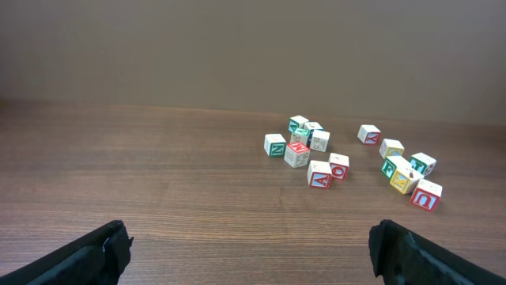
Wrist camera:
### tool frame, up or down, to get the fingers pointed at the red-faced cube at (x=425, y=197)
down

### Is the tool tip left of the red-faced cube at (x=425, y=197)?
yes

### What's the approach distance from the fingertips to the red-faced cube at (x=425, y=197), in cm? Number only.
22.2

